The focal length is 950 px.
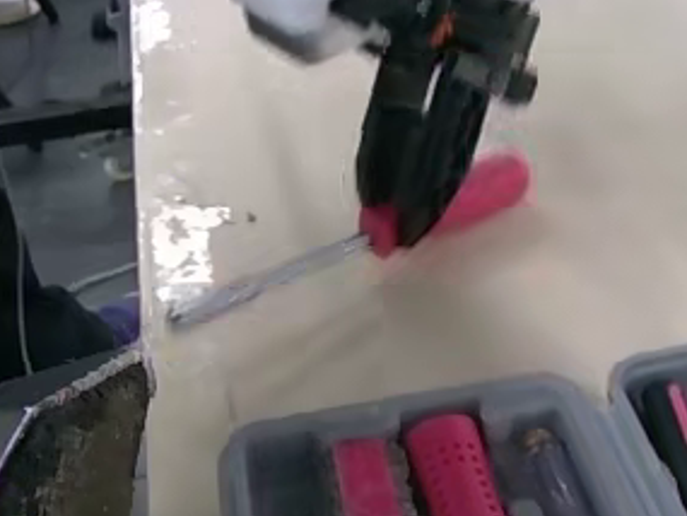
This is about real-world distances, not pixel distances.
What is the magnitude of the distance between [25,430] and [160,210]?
1.165 feet

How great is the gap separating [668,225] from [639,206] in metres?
0.017

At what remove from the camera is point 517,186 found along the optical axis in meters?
0.399

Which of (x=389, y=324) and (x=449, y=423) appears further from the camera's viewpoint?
(x=389, y=324)

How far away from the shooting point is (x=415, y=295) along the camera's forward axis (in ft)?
1.189

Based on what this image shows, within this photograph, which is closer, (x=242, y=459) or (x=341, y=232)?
(x=242, y=459)

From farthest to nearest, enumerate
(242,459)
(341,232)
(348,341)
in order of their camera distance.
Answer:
(341,232) → (348,341) → (242,459)

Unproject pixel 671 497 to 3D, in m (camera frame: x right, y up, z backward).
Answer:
(0.094, -0.069, -0.263)

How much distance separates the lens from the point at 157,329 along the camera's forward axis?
359mm

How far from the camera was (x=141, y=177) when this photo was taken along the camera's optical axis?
1.452 ft

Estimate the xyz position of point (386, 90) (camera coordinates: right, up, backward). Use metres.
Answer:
(0.015, 0.058, -0.336)

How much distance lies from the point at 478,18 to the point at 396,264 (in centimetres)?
10.4

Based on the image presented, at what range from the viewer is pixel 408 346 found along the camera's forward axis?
1.120ft

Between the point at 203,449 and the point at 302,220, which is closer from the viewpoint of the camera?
the point at 203,449

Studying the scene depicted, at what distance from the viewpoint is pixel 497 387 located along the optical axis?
0.297 meters

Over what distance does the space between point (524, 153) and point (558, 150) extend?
0.016m

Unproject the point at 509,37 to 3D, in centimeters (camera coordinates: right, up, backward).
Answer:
(5.7, 7.5, -32.6)

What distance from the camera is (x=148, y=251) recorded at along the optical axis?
398 millimetres

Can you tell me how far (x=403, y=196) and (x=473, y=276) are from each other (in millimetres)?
44

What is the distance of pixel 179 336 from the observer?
355 millimetres

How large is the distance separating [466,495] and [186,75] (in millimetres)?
321

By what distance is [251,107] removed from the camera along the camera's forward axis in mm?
484

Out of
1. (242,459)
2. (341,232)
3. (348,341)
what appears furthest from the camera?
(341,232)
